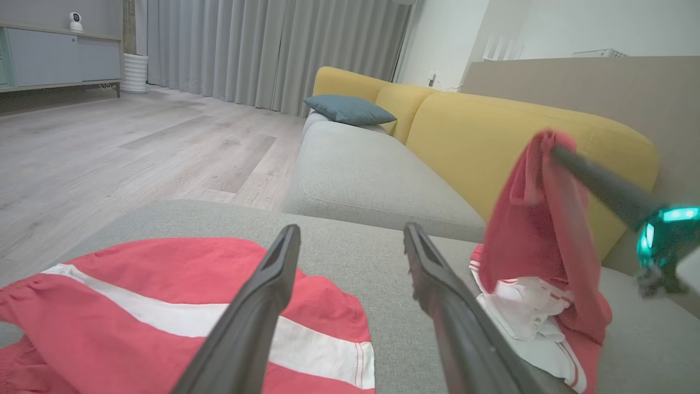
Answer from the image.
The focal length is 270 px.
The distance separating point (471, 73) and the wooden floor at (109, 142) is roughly 2.19 metres.
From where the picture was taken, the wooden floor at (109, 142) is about 1.43 metres away.
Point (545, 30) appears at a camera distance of 1.45 metres.
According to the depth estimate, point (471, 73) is 1.69 metres from the camera.
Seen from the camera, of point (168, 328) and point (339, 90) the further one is point (339, 90).
